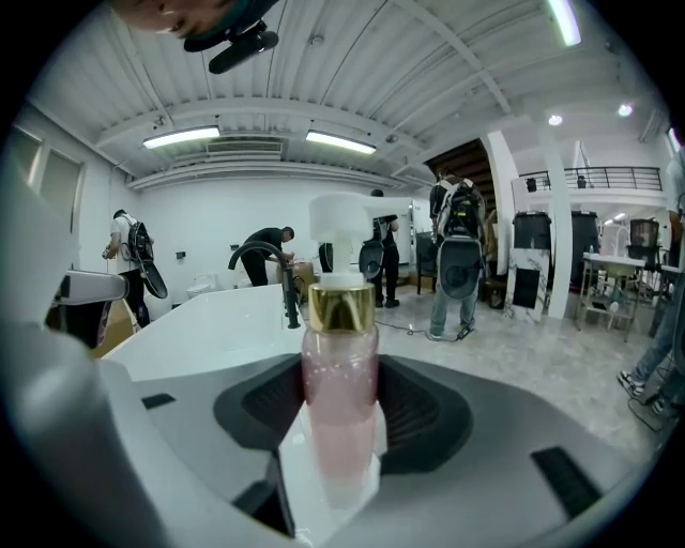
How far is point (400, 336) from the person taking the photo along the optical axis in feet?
4.912

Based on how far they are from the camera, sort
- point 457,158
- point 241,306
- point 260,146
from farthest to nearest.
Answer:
point 457,158, point 260,146, point 241,306

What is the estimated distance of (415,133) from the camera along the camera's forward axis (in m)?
2.294

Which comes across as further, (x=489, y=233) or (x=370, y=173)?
(x=370, y=173)

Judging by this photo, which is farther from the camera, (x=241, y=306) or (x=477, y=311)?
(x=477, y=311)

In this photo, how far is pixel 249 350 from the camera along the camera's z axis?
109.8 cm

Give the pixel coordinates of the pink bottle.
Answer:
[339,386]

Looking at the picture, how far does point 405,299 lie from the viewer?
2.602 metres

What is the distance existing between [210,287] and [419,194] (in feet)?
19.524

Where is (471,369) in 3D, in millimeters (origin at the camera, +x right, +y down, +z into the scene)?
(903, 680, 890)

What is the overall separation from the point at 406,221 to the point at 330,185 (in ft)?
8.738

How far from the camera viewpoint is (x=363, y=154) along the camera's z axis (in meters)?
3.096

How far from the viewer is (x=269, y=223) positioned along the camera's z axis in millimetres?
3068

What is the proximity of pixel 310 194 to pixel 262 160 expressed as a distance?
4.067ft

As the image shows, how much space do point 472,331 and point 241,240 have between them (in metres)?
3.918

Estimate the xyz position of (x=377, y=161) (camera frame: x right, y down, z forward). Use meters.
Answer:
(0.754, -2.715, 3.358)

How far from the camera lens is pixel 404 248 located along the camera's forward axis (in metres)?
4.919

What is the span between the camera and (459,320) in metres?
1.645
